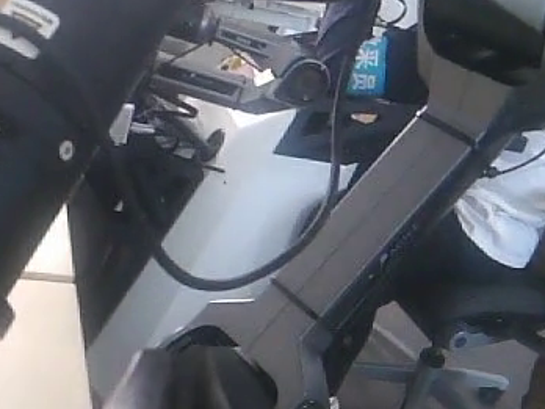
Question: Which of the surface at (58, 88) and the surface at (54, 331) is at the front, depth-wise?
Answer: the surface at (58, 88)

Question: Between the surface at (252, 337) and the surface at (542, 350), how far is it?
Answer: 87 cm

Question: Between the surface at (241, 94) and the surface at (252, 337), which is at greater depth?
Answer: the surface at (241, 94)

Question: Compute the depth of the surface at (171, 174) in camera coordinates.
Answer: 91 cm

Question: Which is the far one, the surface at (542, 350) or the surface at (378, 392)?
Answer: the surface at (378, 392)

